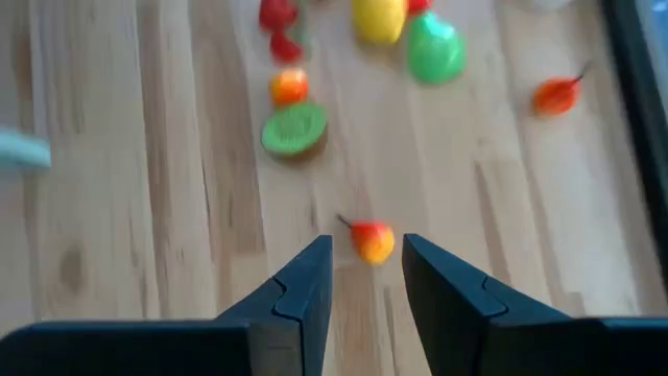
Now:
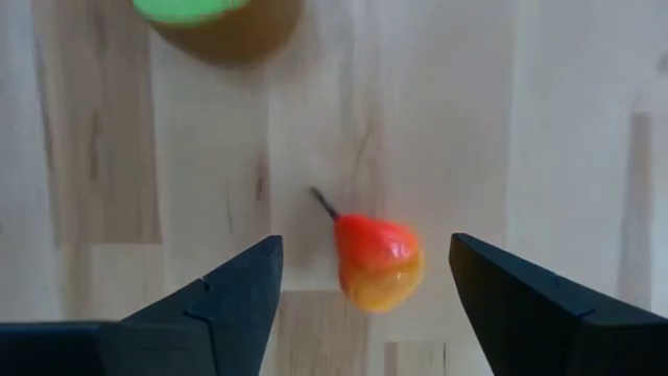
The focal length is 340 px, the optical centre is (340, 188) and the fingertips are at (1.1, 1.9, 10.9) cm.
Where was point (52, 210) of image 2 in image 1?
[210, 244]
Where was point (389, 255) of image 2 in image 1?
[378, 236]
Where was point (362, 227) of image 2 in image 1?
[364, 227]
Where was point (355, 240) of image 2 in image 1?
[361, 234]
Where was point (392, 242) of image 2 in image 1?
[379, 230]
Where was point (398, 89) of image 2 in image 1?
[370, 164]
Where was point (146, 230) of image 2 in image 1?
[258, 246]
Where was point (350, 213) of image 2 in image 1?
[357, 224]
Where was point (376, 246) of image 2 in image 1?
[372, 232]
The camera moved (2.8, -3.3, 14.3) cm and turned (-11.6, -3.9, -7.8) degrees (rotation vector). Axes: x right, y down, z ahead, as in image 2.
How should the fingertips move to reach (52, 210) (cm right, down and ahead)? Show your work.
Match in image 1: (210, 244)
Lens distortion: small
With the camera's turn undone = (210, 244) rotated by (11.6, 3.9, 7.8) degrees = (235, 158)
Parallax in x = 235 - 52 = 183 px
Pixels from centre = 235 - 340 = -105 px
Depth = (focal length * move right - pixels from centre * move ahead) / parallax = (340 * 2.8 - (-105) * 14.3) / 183 = (952 - (-1501.5)) / 183 = 2453.5 / 183 = 13.4 cm
Right of the camera ~ -11.5 cm
Down from the camera ~ 0.9 cm
Offset = (right, down, depth) - fingertips = (-11.5, 0.9, 13.4) - (1.1, 1.9, 10.9) = (-12.6, -1.0, 2.5) cm
Is that point where the fingertips would close? no
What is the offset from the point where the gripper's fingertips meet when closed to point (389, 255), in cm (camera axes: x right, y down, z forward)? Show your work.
Match in image 1: (378, 236)
Lens distortion: small
With the camera's turn undone = (378, 236) rotated by (11.6, 3.9, 7.8) degrees = (399, 173)
Parallax in y = 173 - 255 = -82 px
Pixels from centre = 173 - 188 = -15 px
Depth = (focal length * move down - pixels from centre * move ahead) / parallax = (340 * (-3.3) - (-15) * 14.3) / (-82) = (-1122 - (-214.5)) / (-82) = -907.5 / (-82) = 11.1 cm
Right of the camera = (x - centre x) * depth / focal length = (389 - 340) * 11.1 / 340 = 1.6 cm
Down from the camera = (y - centre y) * depth / focal length = (255 - 188) * 11.1 / 340 = 2.2 cm
Offset = (right, down, depth) - fingertips = (1.6, 2.2, 11.1) - (1.1, 1.9, 10.9) = (0.5, 0.3, 0.2) cm
Is that point where the fingertips would close? yes
